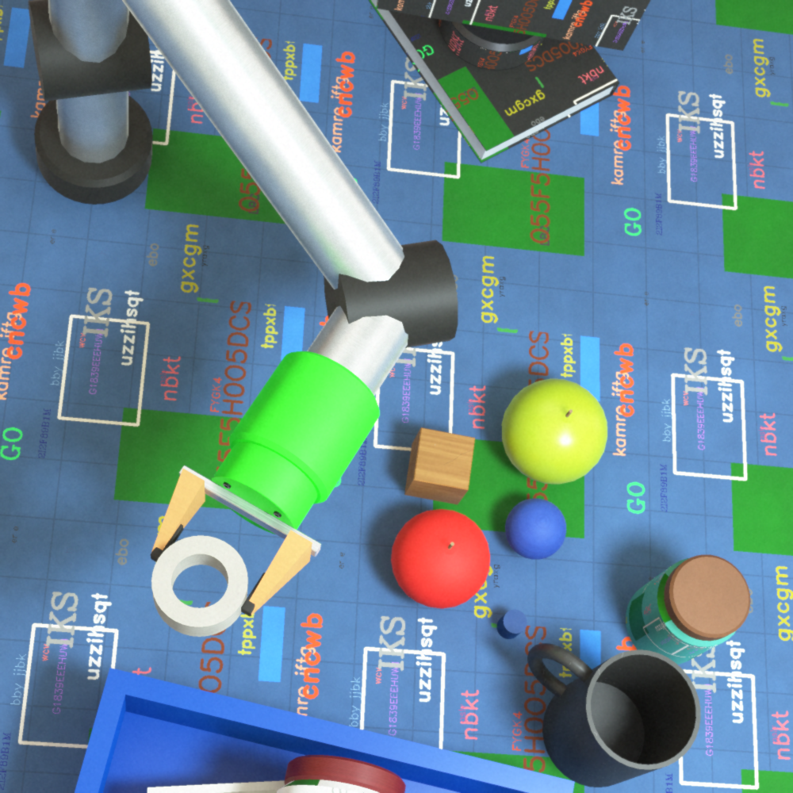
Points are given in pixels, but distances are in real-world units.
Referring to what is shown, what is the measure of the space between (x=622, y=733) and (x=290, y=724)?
0.25 meters

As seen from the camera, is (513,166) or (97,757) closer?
(97,757)

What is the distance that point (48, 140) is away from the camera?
112.6cm

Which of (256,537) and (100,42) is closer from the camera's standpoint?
(100,42)

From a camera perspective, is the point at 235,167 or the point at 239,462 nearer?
the point at 239,462

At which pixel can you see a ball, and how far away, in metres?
(535, 529), 1.080 metres

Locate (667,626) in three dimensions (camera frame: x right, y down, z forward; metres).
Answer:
(0.178, 0.152, 1.035)

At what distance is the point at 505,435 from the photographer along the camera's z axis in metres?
1.10

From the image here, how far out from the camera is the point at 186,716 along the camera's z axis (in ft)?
3.27

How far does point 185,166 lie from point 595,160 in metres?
0.32

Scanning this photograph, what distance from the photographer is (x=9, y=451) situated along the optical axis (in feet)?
3.55

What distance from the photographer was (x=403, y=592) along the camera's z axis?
1093 mm

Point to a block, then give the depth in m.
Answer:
[439, 465], 1.087 m

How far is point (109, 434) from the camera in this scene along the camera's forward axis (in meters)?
1.10

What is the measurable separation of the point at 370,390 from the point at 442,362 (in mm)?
228

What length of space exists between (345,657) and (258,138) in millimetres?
369

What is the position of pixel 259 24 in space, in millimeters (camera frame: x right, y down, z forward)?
(-107, -290, 1226)

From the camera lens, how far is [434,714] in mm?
1068

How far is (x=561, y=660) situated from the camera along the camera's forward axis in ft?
3.28
